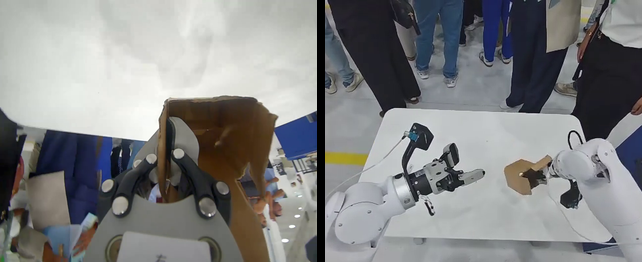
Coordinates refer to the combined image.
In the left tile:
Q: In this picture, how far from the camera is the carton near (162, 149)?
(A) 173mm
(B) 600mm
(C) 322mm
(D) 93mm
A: D
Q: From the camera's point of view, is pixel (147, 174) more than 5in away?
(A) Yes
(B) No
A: B
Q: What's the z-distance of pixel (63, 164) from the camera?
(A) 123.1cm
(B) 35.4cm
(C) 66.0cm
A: C
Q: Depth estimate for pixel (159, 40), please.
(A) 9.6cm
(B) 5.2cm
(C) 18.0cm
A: C
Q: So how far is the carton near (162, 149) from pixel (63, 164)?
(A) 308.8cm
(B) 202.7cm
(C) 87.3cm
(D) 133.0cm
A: C
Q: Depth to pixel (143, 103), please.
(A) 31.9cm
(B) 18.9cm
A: A
